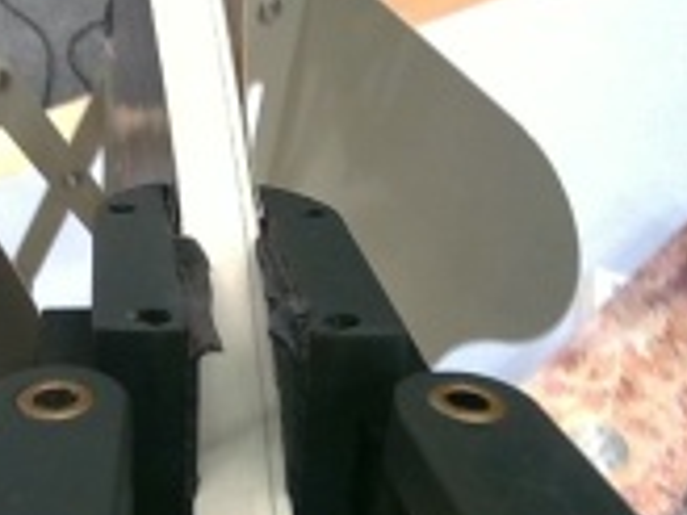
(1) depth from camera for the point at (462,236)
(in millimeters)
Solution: 296 mm
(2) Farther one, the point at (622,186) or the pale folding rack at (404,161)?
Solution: The point at (622,186)
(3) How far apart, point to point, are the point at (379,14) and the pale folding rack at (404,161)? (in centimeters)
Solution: 4.7 cm
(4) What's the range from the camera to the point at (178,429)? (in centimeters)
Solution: 8.2 cm
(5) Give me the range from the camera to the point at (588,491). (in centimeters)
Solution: 6.9 cm
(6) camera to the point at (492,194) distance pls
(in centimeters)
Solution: 27.8 cm
